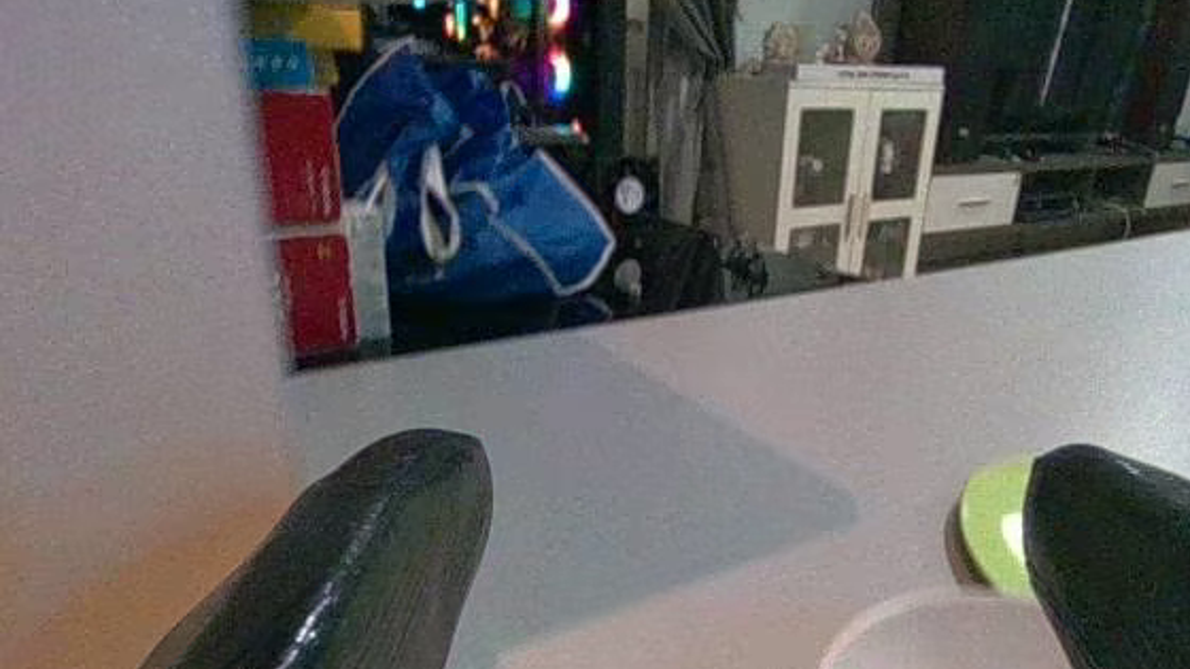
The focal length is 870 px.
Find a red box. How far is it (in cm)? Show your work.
Pixel: (294, 117)
Edge pixels: (295, 91), (307, 222)
Size in pixels = √((307 − 295)² + (222 − 91)²) = 132 px
Real size ≈ 10.2 cm
Depth = focal length × real size / size in pixels = 870 × 10.2 / 132 = 67.2 cm
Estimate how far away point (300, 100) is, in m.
0.675
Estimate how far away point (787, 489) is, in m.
0.547
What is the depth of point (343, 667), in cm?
6.5
